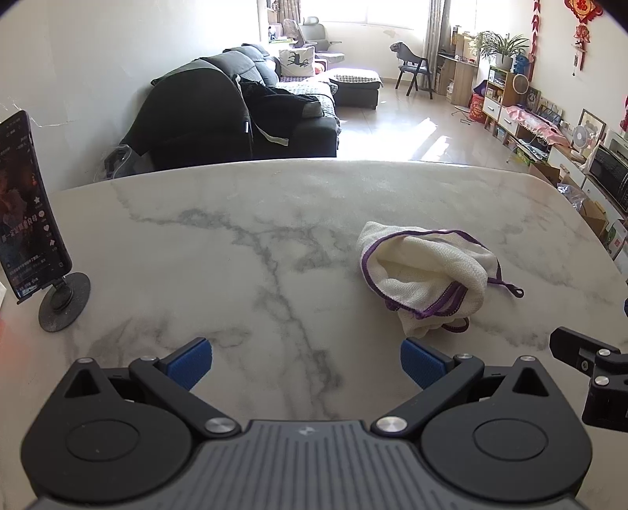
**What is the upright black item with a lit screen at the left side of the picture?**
It is a smartphone resting on a stand.

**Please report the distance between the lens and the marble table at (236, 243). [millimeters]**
294 mm

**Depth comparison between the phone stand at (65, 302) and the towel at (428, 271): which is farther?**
the phone stand

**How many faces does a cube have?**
A cube has six faces.

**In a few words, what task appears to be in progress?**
Possibly picking up or folding cloth.

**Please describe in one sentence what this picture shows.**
A black gripper with blue pads faces a crumpled white cloth with purple edging on a marble-patterned table, with a bright living room in the background.

